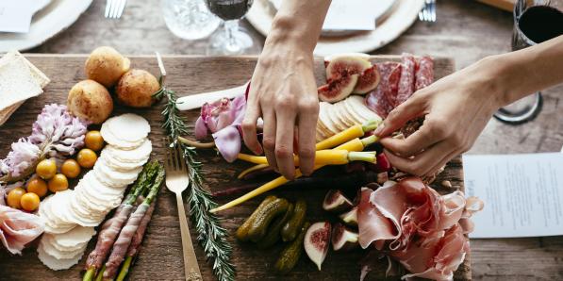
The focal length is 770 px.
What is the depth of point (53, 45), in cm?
92.2
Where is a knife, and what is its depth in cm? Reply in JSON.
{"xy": [208, 97], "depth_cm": 85.5}
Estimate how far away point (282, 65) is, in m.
0.74
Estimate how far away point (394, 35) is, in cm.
92.0
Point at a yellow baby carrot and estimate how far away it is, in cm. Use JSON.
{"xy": [282, 179], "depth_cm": 80.5}
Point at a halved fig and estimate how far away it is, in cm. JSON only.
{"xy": [345, 56], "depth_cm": 85.2}
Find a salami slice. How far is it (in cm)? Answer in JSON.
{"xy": [385, 89], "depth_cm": 85.0}
